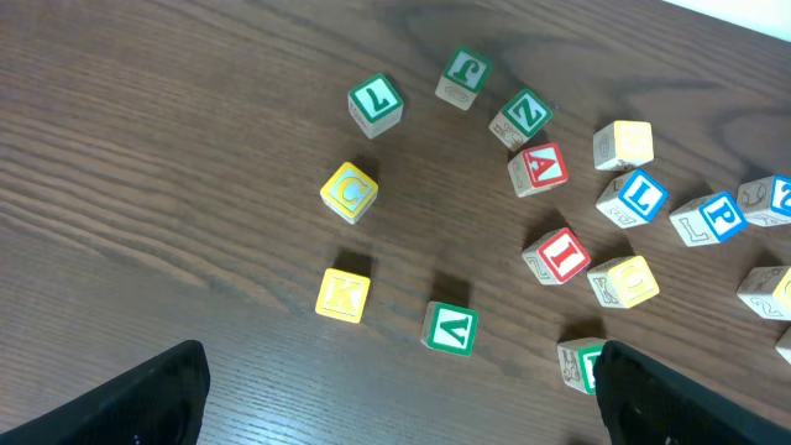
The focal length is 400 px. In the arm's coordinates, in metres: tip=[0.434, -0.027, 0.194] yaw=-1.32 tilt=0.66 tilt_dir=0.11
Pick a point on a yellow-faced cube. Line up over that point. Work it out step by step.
Yellow-faced cube: pixel (344, 286)
Spot straight below the gripper: (366, 321)
Offset right in the picture ≈ -0.016 m
Offset up in the picture ≈ 0.025 m
Picture right, in the arm's axes = (cos(yaw), sin(yaw)) = (cos(-1.32), sin(-1.32)) = (0.248, -0.969)
Picture up, in the arm's axes = (-sin(yaw), cos(yaw)) = (0.969, 0.248)
Move = offset right × picture right + offset up × picture up = -0.016 × (0.248, -0.969) + 0.025 × (0.969, 0.248) = (0.020, 0.022) m
Goal = tip + move = (0.434, -0.027) + (0.020, 0.022) = (0.454, -0.005) m
Length of the move = √(0.020² + 0.022²) = 0.030 m
Lined up to begin with (within 0.02 m)? 0.030 ≥ 0.02, so no
